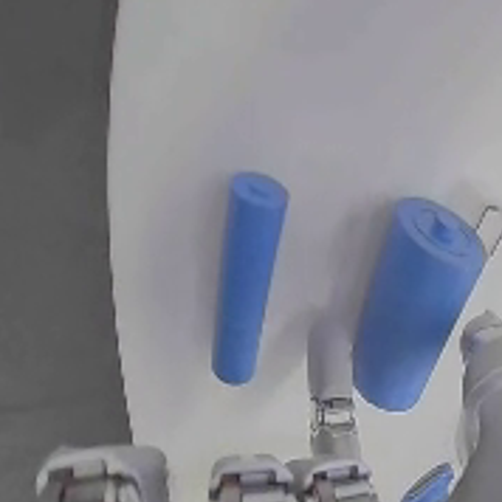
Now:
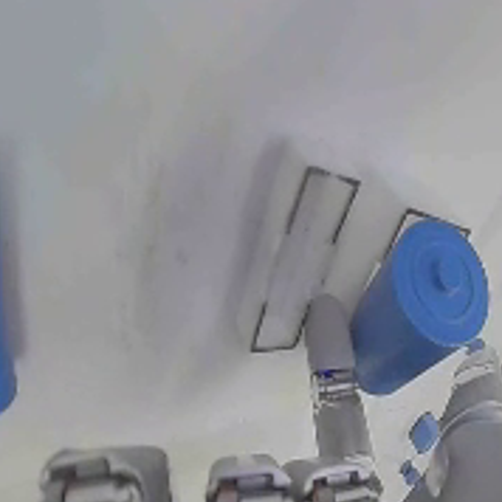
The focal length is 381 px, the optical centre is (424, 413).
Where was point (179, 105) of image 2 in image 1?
[401, 152]
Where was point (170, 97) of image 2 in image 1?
[396, 146]
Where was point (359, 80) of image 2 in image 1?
out of view
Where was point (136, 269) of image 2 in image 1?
[348, 271]
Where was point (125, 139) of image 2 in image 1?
[361, 174]
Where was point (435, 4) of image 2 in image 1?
out of view
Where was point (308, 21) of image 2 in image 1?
[489, 94]
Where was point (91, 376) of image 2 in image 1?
[293, 355]
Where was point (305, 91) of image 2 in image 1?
[480, 144]
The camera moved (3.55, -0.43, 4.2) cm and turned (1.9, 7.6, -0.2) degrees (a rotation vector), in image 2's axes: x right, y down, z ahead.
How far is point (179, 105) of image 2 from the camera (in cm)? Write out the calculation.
Same point in image 1: (401, 152)
Lens distortion: too large to triangulate
Depth ≈ 6.7 cm
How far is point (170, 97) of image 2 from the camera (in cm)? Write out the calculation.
Same point in image 1: (396, 146)
Lens distortion: too large to triangulate
Depth ≈ 6.4 cm
